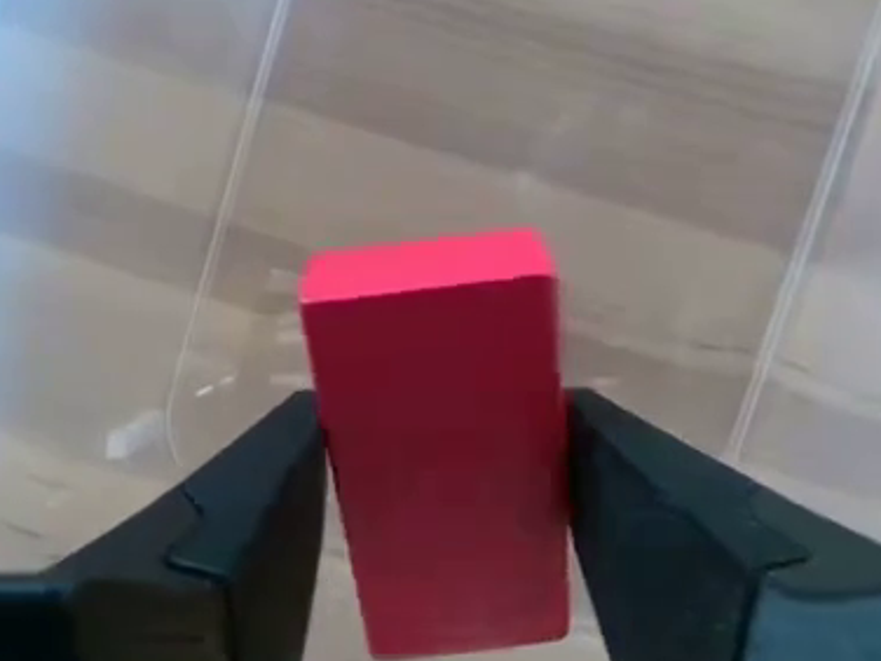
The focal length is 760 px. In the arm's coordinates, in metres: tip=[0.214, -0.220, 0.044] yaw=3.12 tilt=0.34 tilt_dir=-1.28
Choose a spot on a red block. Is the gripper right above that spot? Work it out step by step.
Red block: at (439, 430)
Spot straight below the gripper: (451, 420)
Offset right in the picture ≈ -0.001 m
Offset up in the picture ≈ 0.003 m
Picture right, in the arm's axes = (cos(yaw), sin(yaw)) = (cos(3.12), sin(3.12)) = (-1.000, 0.022)
Picture up, in the arm's axes = (-sin(yaw), cos(yaw)) = (-0.022, -1.000)
Move = offset right · picture right + offset up · picture up = -0.001 · (-1.000, 0.022) + 0.003 · (-0.022, -1.000) = (0.001, -0.003) m
New position = tip + move = (0.214, -0.220) + (0.001, -0.003) = (0.215, -0.223) m
Length of the move = √(0.001² + (-0.003)²) = 0.003 m
Lined up (within 0.02 m)? 0.003 < 0.02, so yes
